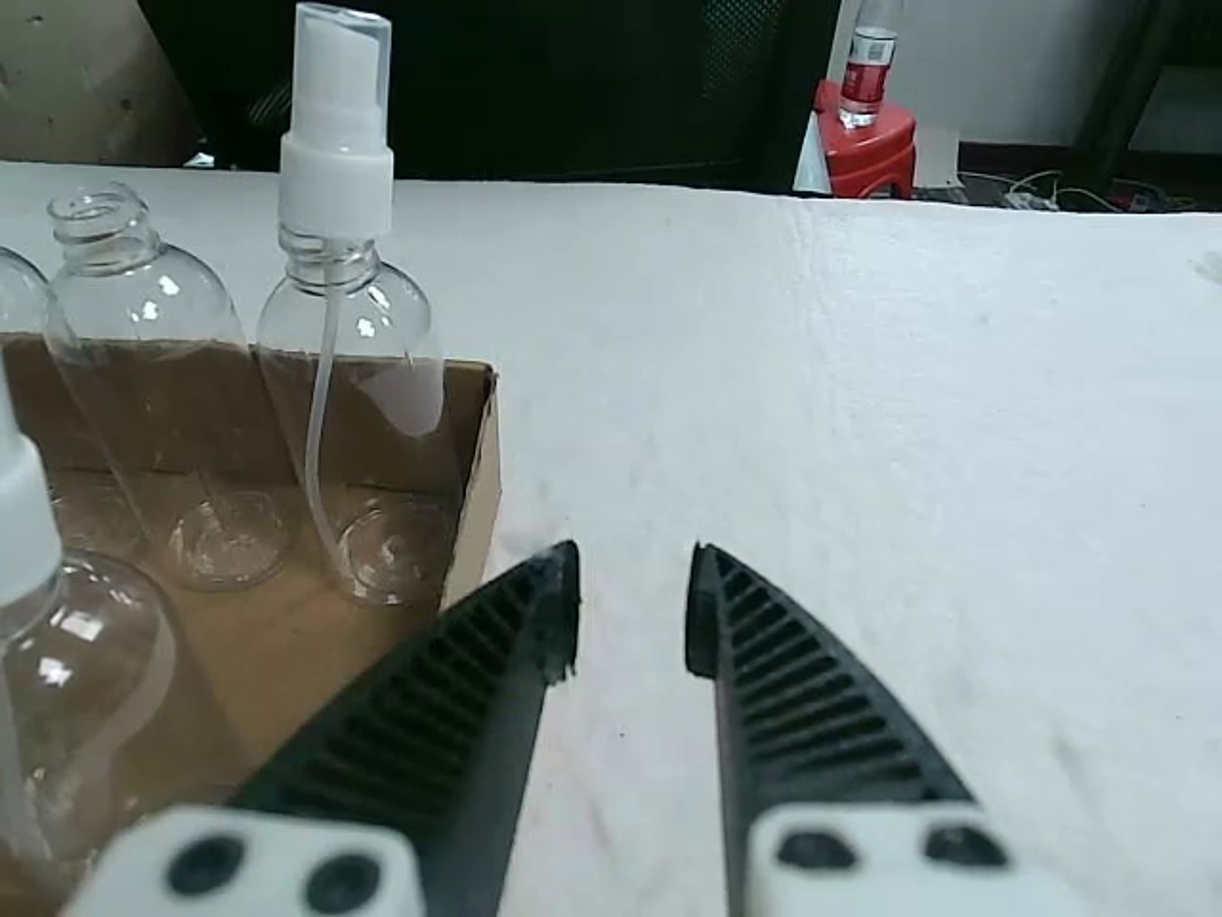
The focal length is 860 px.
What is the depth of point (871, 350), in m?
0.435
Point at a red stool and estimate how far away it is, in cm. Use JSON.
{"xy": [871, 148], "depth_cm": 159.5}
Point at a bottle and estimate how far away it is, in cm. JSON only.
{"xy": [358, 405], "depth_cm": 24.6}
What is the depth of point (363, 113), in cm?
19.5
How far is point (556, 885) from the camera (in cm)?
23.0
